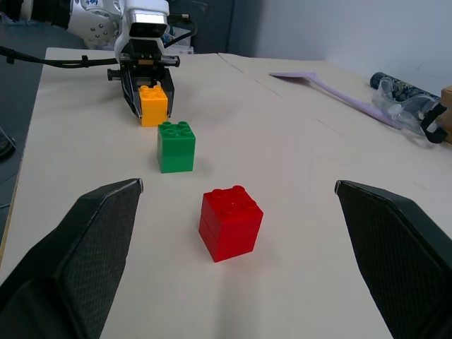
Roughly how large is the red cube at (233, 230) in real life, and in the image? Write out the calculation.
True size ~ 4.8 cm
Edges: (221, 189), (241, 254)
Apparent size = sqrt((241 - 221)**2 + (254 - 189)**2) = 68 px
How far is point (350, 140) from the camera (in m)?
0.40
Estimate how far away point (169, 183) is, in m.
0.26
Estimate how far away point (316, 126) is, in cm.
42.3
